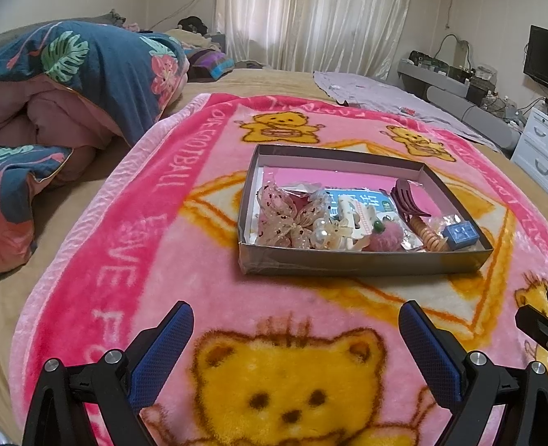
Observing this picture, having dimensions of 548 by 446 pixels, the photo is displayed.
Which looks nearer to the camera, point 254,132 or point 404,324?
point 404,324

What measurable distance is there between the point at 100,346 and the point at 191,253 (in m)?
0.137

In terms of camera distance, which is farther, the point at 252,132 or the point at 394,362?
the point at 252,132

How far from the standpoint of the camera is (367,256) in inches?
8.58

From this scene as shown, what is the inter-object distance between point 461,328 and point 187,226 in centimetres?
32.4

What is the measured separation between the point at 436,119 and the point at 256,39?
2.210m

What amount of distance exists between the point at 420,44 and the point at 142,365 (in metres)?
3.506

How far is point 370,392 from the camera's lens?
0.480 ft

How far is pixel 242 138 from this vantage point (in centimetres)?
49.6

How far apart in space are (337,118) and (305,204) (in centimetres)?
47.4

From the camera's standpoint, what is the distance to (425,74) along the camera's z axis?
6.401 feet

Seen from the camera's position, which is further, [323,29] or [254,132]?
[323,29]

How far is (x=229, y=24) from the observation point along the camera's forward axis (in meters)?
2.011

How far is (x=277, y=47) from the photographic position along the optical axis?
7.277ft

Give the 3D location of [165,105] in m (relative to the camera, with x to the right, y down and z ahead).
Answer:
(-0.245, -0.263, 0.485)

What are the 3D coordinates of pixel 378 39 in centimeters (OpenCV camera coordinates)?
(111.7, -209.0, 211.1)

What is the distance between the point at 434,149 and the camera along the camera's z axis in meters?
0.571

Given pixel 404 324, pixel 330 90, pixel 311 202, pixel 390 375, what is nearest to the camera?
pixel 404 324

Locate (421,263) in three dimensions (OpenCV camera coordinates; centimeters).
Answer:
(15.2, 4.1, 22.7)

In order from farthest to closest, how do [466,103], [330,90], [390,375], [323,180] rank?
[466,103]
[330,90]
[323,180]
[390,375]

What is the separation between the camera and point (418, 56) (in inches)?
84.69

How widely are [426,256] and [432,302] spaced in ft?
0.162

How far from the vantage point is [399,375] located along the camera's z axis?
15.4cm
